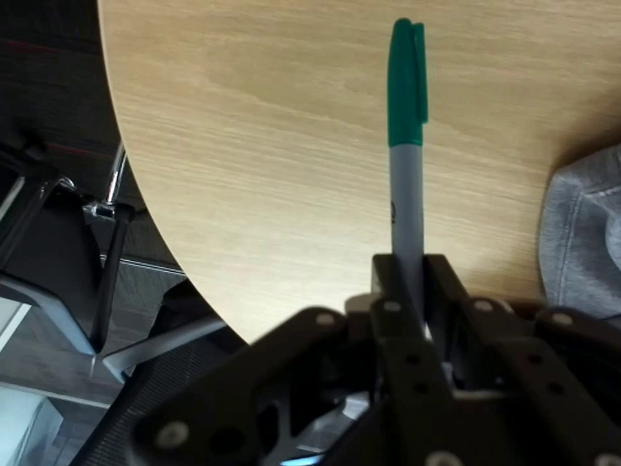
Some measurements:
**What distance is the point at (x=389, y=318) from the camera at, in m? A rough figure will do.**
0.12

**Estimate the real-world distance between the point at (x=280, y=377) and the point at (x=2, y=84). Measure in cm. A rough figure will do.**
148

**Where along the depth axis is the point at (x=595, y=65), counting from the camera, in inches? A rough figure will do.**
9

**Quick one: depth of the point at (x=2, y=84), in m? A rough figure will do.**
1.27

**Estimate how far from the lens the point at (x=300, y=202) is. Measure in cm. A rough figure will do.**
34

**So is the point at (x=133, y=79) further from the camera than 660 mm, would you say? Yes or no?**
no

